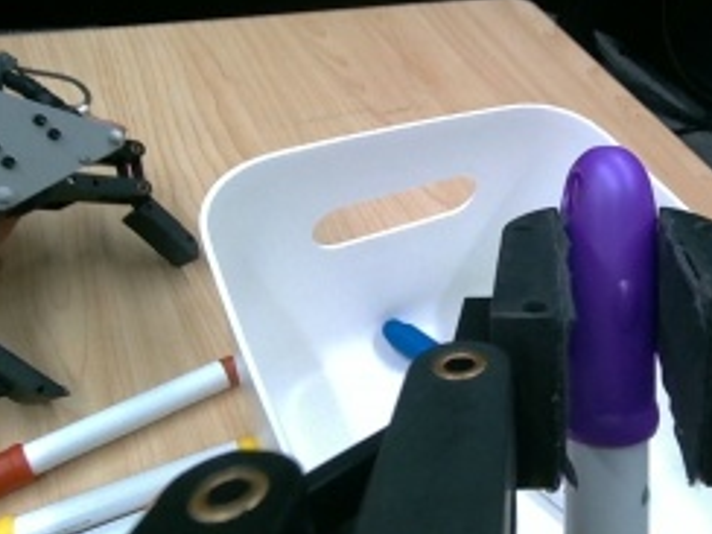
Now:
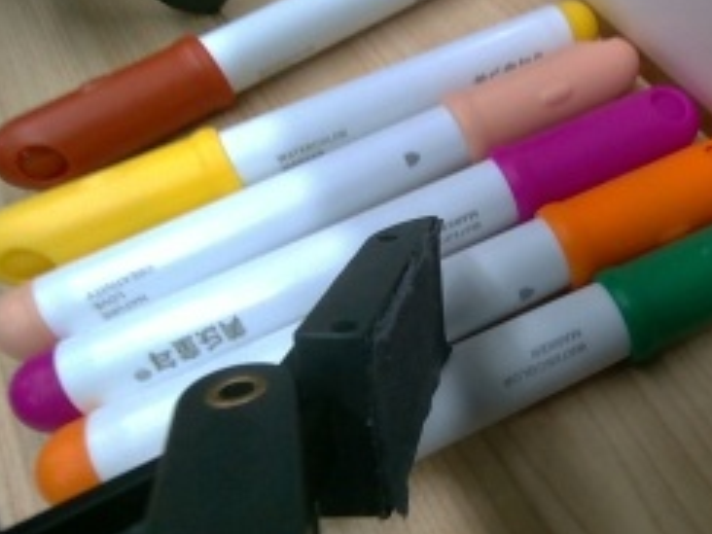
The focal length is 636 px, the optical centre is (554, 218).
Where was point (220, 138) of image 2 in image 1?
[13, 523]
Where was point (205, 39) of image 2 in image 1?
[26, 446]
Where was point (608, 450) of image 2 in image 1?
out of view
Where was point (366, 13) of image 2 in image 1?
[135, 424]
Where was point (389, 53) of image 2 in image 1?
[144, 446]
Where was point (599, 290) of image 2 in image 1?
out of view
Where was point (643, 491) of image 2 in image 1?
out of view
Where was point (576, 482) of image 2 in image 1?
out of view
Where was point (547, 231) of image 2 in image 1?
out of view
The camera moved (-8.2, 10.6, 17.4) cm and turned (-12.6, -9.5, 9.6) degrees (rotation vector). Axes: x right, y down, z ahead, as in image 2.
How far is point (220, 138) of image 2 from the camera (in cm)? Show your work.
Same point in image 1: (13, 523)
Lens distortion: small
Corrected for the turn = (13, 523) rotated by (12.6, 9.5, -9.6) degrees = (242, 405)
Disparity in y = 405 - 138 = 267 px
Pixels from centre = 405 - 218 = 187 px
Depth = (focal length * move down - pixels from centre * move ahead) / disparity = (636 * 10.6 - 187 * 17.4) / 267 = (6741.6 - 3253.8) / 267 = 3487.8 / 267 = 13.1 cm
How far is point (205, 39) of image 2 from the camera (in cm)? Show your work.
Same point in image 1: (26, 446)
Lens distortion: small
Corrected for the turn = (26, 446) rotated by (12.6, 9.5, -9.6) degrees = (234, 345)
Disparity in y = 345 - 39 = 306 px
Pixels from centre = 345 - 218 = 127 px
Depth = (focal length * move down - pixels from centre * move ahead) / disparity = (636 * 10.6 - 127 * 17.4) / 306 = (6741.6 - 2209.8) / 306 = 4531.8 / 306 = 14.8 cm
